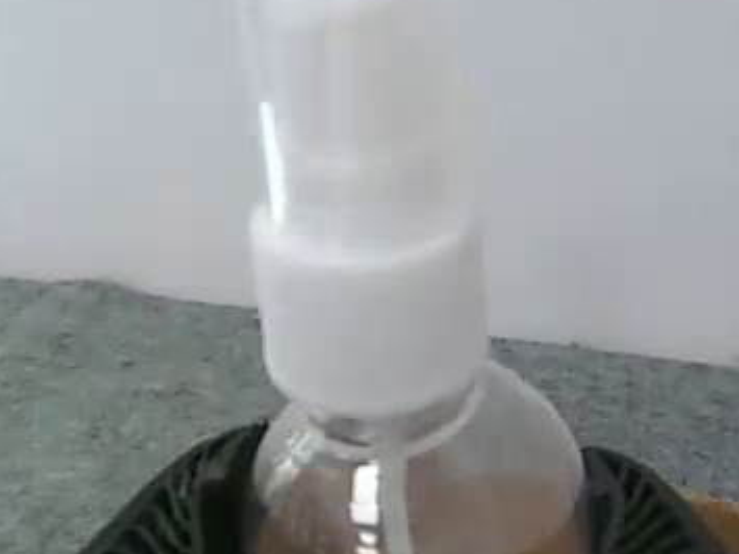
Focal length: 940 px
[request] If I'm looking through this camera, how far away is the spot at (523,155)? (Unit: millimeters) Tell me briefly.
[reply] It's about 402 mm away.
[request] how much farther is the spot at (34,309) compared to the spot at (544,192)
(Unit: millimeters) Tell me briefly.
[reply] The spot at (34,309) is farther by 64 mm.
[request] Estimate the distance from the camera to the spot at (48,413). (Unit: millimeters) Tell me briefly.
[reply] 405 mm.
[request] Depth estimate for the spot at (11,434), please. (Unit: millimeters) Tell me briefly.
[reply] Depth: 397 mm.
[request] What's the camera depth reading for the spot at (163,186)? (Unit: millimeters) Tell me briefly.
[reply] Roughly 453 mm.
